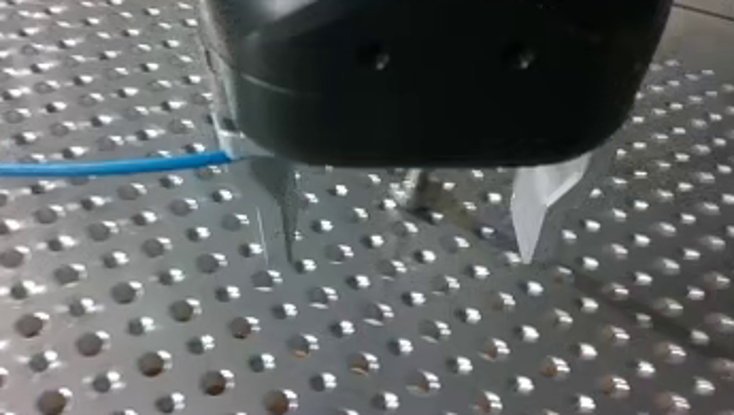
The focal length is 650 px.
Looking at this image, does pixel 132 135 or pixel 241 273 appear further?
pixel 132 135

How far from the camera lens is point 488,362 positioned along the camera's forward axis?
21.3 centimetres

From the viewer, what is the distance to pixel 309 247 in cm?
23.2

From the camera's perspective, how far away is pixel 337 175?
0.26m

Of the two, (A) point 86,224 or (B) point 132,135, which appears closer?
(A) point 86,224

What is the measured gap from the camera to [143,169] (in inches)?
9.56

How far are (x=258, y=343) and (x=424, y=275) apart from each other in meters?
0.06

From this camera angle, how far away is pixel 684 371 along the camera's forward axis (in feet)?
0.73

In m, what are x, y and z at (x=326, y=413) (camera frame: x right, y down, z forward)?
(-0.012, 0.061, 0.193)

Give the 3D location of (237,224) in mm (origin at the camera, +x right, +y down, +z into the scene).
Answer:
(-48, 6, 238)

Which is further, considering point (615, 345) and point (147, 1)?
point (147, 1)

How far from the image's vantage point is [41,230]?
220 mm

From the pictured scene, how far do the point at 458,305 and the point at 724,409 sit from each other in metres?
0.09

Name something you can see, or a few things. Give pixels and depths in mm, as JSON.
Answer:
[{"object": "bench", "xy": [167, 358], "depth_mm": 197}]

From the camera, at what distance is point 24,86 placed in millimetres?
266

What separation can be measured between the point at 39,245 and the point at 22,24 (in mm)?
133

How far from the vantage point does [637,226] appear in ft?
0.87

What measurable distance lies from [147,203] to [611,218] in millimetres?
183
